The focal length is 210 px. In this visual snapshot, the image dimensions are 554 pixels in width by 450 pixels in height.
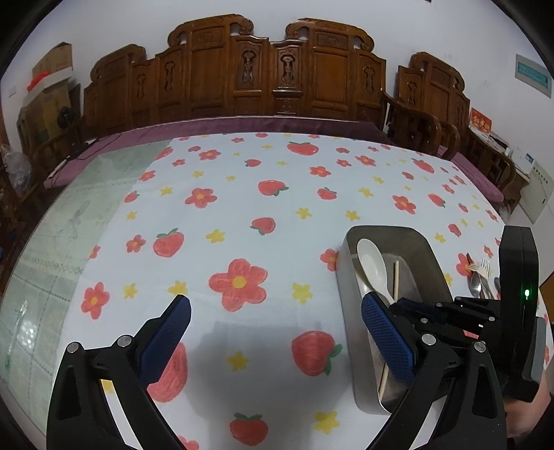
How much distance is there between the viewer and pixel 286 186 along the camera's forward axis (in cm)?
38.2

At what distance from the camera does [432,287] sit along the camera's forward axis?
0.210 metres

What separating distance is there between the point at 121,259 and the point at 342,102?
49.79 inches

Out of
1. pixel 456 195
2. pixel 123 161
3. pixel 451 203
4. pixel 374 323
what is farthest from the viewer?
pixel 123 161

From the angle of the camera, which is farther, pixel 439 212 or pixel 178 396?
pixel 439 212

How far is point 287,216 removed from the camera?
1.067 ft

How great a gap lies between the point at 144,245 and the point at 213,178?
0.624 ft

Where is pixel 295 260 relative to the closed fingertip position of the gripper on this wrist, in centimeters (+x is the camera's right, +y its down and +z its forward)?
(2.4, -0.3, 14.0)

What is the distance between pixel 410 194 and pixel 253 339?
1.390ft

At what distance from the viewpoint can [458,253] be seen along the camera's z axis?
11.19 inches

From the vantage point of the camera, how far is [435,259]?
208mm

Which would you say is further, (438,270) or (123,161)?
(123,161)

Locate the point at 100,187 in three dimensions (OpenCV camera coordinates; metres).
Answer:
(-0.446, -0.122, 0.390)

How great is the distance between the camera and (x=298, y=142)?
20.59 inches

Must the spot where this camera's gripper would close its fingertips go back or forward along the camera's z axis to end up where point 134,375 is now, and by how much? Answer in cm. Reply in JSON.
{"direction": "back", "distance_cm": 8.5}

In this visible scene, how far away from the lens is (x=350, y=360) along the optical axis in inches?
7.19

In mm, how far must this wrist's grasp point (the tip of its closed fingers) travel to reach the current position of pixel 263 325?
102

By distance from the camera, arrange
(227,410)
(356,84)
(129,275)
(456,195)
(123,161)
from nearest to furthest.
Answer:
(227,410) → (129,275) → (456,195) → (123,161) → (356,84)

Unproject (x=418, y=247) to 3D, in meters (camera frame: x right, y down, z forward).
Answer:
(0.191, 0.016, 0.242)

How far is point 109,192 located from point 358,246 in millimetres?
508

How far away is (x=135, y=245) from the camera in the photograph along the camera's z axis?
27.5cm

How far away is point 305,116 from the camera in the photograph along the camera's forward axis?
3.516ft

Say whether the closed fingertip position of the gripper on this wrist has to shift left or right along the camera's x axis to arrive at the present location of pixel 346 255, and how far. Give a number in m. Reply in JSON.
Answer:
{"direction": "right", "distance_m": 0.075}

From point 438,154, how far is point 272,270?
3.228 ft

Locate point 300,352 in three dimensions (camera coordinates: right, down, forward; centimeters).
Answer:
(2.4, 11.9, 19.1)

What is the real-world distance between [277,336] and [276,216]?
0.180m

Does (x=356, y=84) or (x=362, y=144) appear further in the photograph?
(x=356, y=84)
